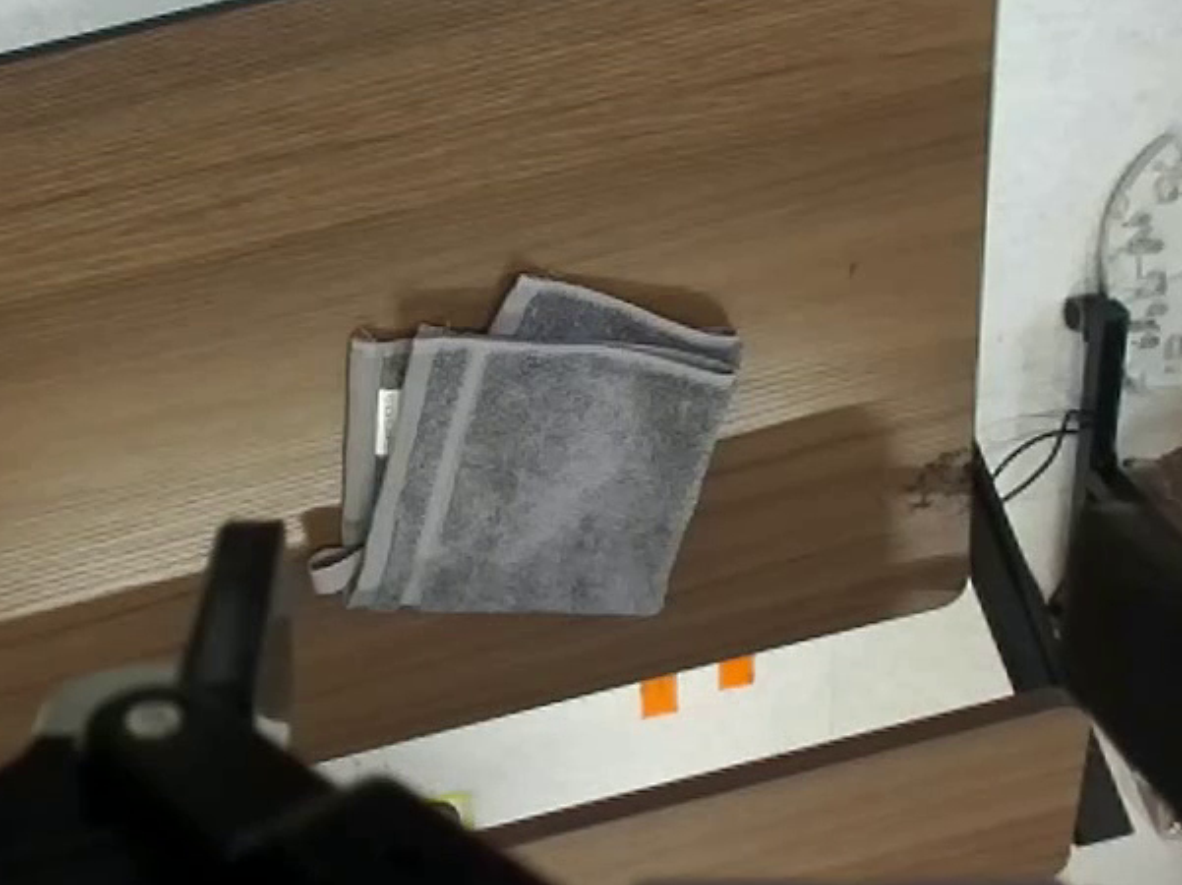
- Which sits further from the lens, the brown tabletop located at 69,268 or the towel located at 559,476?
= towel
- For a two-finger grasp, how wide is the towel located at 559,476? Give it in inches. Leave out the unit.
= 7.6
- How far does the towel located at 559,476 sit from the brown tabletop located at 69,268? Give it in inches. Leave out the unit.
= 10.7
